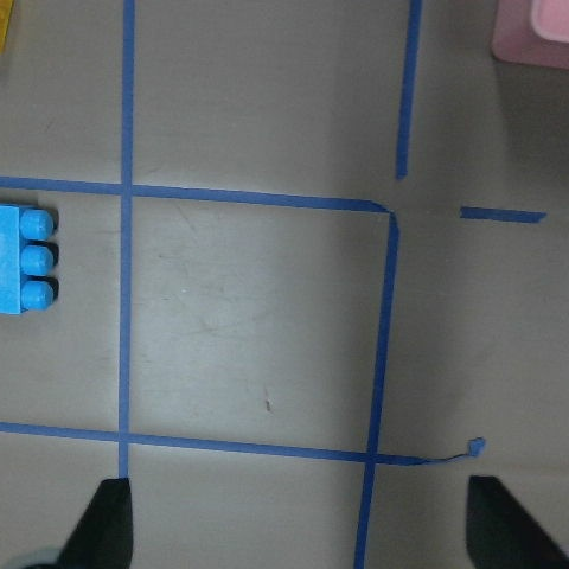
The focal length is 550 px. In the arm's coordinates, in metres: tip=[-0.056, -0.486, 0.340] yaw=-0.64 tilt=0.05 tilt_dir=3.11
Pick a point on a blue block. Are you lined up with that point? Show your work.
Blue block: at (12, 257)
Going straight down, the gripper lands at: (290, 296)
Gap right in the picture ≈ -0.239 m
Gap up in the picture ≈ 0.041 m
Picture right, in the arm's axes = (cos(yaw), sin(yaw)) = (cos(-0.64), sin(-0.64)) = (0.802, -0.597)
Picture up, in the arm's axes = (-sin(yaw), cos(yaw)) = (0.597, 0.802)
Move = gap right · picture right + gap up · picture up = -0.239 · (0.802, -0.597) + 0.041 · (0.597, 0.802) = (-0.167, 0.176) m
New position = tip + move = (-0.056, -0.486) + (-0.167, 0.176) = (-0.223, -0.310) m
Distance to move = √((-0.167)² + 0.176²) = 0.243 m
Lined up (within 0.02 m)? 0.243 ≥ 0.02, so no
